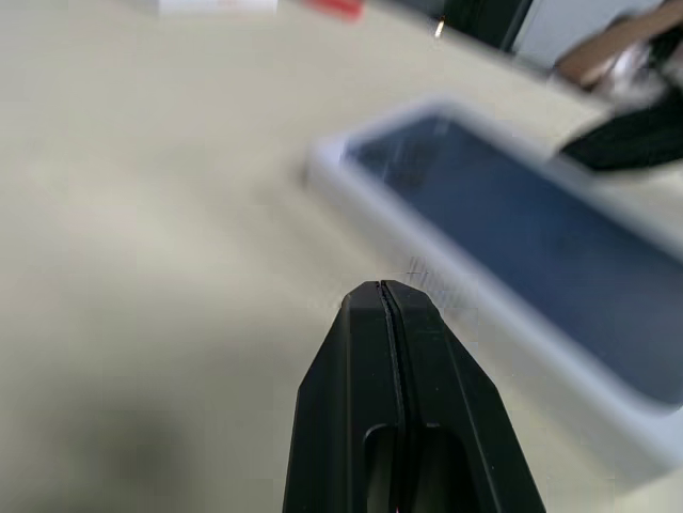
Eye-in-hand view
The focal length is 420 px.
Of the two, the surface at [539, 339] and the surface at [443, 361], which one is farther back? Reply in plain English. The surface at [539, 339] sits farther back.
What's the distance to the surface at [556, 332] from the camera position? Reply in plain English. Roughly 14.1 cm from the viewpoint.
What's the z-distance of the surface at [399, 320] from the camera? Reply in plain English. Somewhere near 7.3 cm.
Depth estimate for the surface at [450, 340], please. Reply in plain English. About 7.0 cm from the camera.
